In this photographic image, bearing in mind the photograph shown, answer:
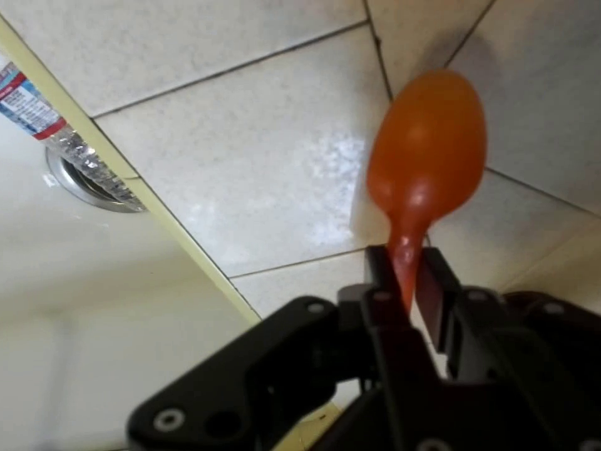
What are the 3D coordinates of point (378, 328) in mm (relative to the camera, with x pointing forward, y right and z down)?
(105, 18, 24)

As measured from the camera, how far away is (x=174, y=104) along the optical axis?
168mm

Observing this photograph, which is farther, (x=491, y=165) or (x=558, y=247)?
(x=558, y=247)

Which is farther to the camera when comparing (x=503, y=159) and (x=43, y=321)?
(x=43, y=321)

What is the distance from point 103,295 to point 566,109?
0.54m

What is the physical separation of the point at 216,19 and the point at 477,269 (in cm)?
17.5

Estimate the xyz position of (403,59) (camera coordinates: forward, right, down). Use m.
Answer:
(0.154, 0.035, -0.056)

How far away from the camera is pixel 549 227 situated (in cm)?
21.3

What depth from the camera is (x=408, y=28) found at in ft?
0.48

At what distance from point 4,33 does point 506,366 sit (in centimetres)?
17.4

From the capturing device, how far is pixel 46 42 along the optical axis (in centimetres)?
15.2

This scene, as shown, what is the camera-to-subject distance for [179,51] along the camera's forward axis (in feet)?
0.50

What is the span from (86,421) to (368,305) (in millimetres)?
515

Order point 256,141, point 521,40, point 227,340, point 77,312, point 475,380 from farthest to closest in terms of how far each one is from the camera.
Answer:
1. point 77,312
2. point 227,340
3. point 256,141
4. point 521,40
5. point 475,380

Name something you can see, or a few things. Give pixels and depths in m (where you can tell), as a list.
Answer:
- plastic water bottle [25,106]
- orange spoon [429,140]: 0.141 m

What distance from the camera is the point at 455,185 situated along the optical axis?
14.7 cm

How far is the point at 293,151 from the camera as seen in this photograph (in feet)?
0.60

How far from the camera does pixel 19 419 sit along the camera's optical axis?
21.95 inches
